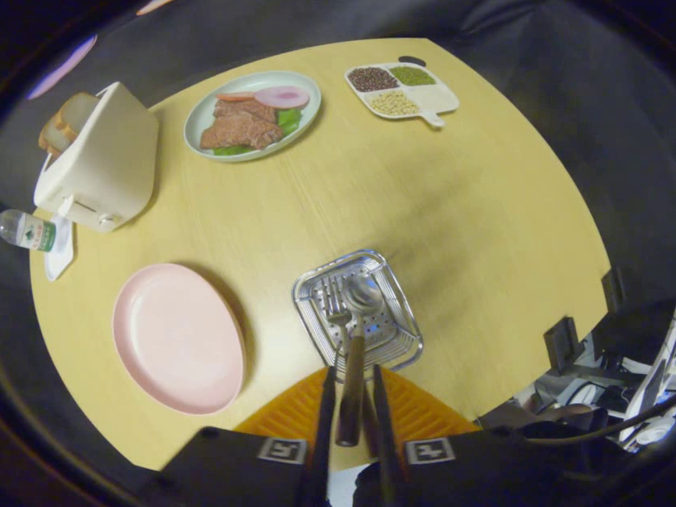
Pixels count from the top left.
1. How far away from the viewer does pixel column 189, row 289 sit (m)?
0.290 m.
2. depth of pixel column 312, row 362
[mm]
Somewhere near 287 mm.
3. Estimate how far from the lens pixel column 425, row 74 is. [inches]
Estimated at 13.8 in.
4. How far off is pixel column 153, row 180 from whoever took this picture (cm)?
Somewhere near 31.0 cm.
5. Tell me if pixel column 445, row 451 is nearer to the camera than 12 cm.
yes
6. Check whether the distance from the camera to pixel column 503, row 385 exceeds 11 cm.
yes
